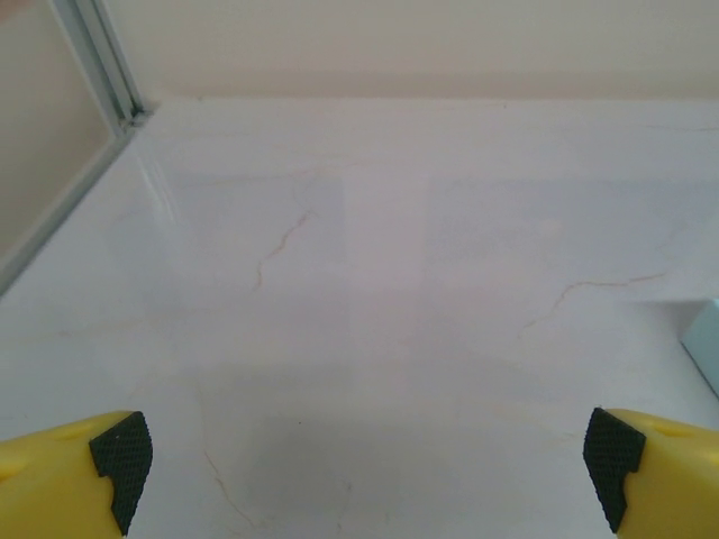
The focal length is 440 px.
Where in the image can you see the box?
[706,343]

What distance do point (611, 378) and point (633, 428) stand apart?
0.205m

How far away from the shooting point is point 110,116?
52.0 cm

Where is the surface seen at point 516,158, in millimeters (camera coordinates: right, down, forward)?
(149, -105, 421)

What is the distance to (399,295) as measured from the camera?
0.304m

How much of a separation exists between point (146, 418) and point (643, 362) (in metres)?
0.291

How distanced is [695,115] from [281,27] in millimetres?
460

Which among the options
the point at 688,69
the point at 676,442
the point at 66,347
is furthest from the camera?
the point at 688,69

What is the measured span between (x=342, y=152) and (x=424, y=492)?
318 mm

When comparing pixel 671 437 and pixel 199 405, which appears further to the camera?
pixel 199 405

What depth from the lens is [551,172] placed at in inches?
15.86

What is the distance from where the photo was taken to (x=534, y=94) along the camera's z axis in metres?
0.518

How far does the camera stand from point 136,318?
0.971 ft

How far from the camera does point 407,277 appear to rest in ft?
1.037

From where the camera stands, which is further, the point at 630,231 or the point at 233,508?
the point at 630,231

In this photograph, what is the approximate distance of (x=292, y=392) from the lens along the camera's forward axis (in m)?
0.255

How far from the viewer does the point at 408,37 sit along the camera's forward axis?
48.3 cm

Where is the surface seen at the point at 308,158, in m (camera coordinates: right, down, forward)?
(-0.050, -0.107, 0.429)
